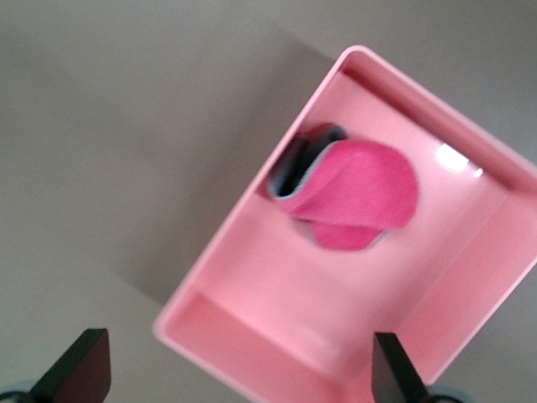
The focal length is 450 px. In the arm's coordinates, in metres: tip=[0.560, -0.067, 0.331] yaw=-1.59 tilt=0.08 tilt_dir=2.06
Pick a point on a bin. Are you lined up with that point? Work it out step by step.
Bin: pixel (284, 292)
Going straight down, the gripper lands at: (281, 198)
Offset right in the image ≈ -0.001 m
Offset up in the image ≈ -0.122 m
Image right, in the arm's axes = (cos(yaw), sin(yaw)) = (cos(-1.59), sin(-1.59)) = (-0.019, -1.000)
Image up, in the arm's axes = (-sin(yaw), cos(yaw)) = (1.000, -0.019)
Move = offset right * image right + offset up * image up = -0.001 * (-0.019, -1.000) + (-0.122) * (1.000, -0.019) = (-0.122, 0.003) m
Goal = tip + move = (0.560, -0.067) + (-0.122, 0.003) = (0.438, -0.064) m
Length of the move = sqrt((-0.122)^2 + 0.003^2) = 0.122 m
Lined up (within 0.02 m)? 0.122 >= 0.02, so no
